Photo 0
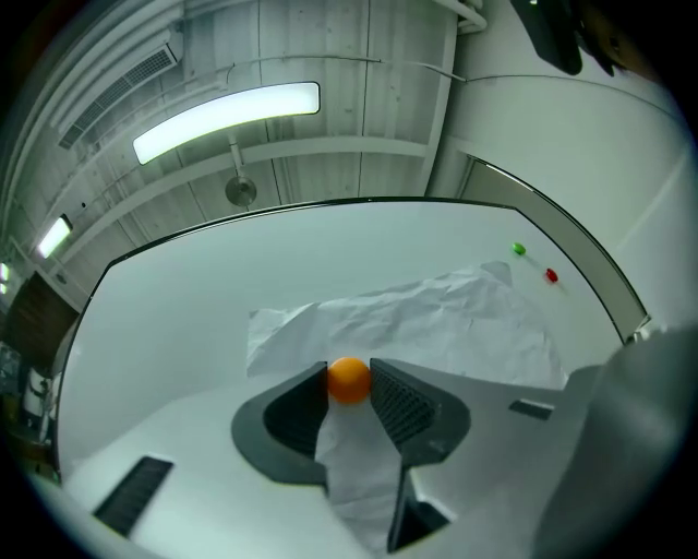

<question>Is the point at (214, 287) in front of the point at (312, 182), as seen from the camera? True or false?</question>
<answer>true</answer>
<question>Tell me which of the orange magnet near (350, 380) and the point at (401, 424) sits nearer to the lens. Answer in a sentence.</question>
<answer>In this photo, of the orange magnet near (350, 380) and the point at (401, 424), the one closer to the camera is the point at (401, 424).</answer>
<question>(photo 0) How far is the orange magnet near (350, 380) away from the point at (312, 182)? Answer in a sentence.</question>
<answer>The 3D distance between the orange magnet near (350, 380) and the point at (312, 182) comes to 1539 mm.</answer>
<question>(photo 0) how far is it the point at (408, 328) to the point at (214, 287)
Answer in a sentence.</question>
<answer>The estimated distance from the point at (214, 287) to the point at (408, 328) is 204 mm.</answer>
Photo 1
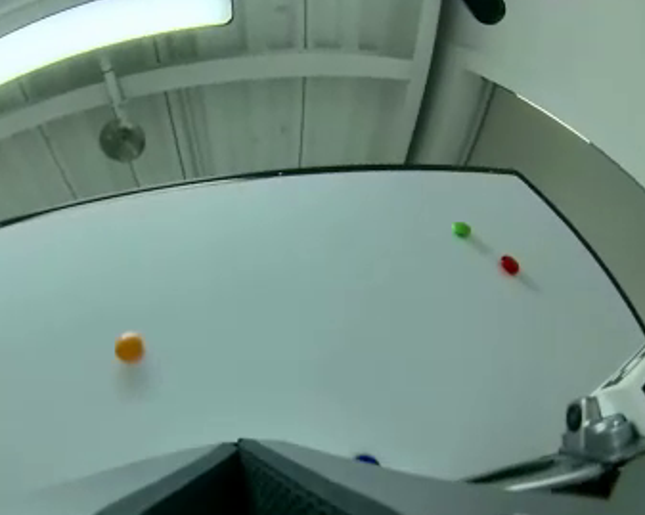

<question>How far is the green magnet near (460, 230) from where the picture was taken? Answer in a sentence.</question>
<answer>The green magnet near (460, 230) has a depth from the camera of 444 mm.</answer>
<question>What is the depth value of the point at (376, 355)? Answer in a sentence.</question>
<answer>Seen from the camera, the point at (376, 355) lies at a depth of 281 mm.</answer>
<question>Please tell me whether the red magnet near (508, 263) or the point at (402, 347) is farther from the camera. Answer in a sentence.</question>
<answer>Of the red magnet near (508, 263) and the point at (402, 347), the more distant from the viewpoint is the red magnet near (508, 263).</answer>
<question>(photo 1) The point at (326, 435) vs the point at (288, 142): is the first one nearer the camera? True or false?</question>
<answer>true</answer>
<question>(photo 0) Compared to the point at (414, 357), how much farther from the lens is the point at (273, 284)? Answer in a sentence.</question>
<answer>Seen from the camera, the point at (273, 284) lies further off than the point at (414, 357) by about 42 mm.</answer>
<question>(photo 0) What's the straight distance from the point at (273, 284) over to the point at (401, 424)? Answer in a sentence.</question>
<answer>As the crow flies, the point at (273, 284) to the point at (401, 424) is 156 mm.</answer>
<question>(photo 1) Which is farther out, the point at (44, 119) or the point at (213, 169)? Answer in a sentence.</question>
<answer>Of the point at (44, 119) and the point at (213, 169), the one sitting further away is the point at (213, 169).</answer>
